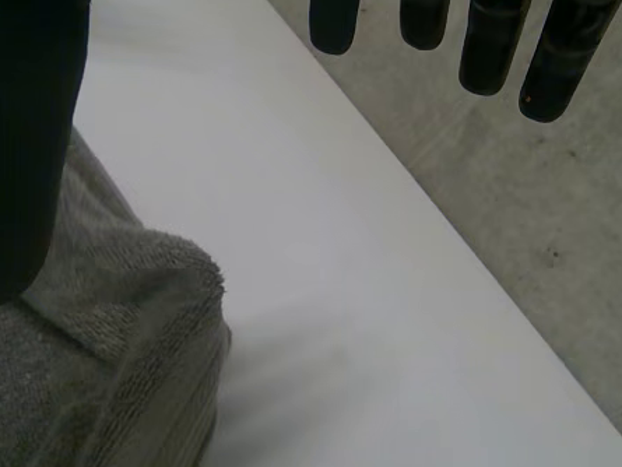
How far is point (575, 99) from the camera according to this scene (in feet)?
2.02

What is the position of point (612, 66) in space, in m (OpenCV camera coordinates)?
(0.325, -0.180, 0.588)

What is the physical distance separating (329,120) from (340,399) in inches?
16.27

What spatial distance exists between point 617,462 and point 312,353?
1.279 ft

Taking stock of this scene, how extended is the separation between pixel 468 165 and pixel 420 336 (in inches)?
11.13

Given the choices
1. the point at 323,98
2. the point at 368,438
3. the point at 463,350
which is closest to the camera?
the point at 368,438

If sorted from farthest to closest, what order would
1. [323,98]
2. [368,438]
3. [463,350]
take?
[323,98] → [463,350] → [368,438]

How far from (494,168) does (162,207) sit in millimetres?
428

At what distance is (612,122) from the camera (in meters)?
0.59

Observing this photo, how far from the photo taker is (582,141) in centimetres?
61.7

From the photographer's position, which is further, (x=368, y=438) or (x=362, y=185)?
(x=362, y=185)

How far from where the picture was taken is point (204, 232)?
443 millimetres

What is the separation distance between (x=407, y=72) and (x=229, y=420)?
553mm

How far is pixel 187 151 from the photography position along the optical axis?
506 mm

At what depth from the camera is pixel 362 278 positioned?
1.707ft

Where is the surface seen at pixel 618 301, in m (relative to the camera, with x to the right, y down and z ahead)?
(0.344, 0.076, 0.610)

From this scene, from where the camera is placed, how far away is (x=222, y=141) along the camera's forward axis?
21.65 inches

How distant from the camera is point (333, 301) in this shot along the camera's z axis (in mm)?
473

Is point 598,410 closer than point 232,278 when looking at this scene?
No

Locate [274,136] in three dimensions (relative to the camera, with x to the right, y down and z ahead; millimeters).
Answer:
(-40, -108, 614)

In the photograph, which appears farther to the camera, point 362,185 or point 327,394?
point 362,185

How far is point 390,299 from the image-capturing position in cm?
52.5

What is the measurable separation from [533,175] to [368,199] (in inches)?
7.94
